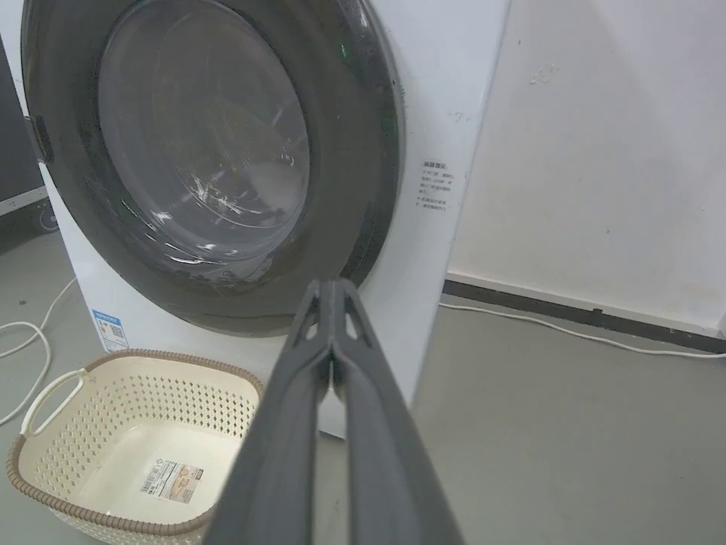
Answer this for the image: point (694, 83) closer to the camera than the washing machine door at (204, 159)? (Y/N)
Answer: N
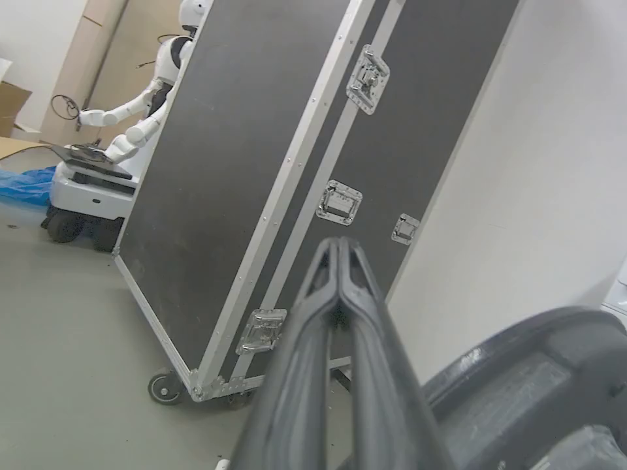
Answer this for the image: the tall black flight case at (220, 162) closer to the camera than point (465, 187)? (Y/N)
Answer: Y
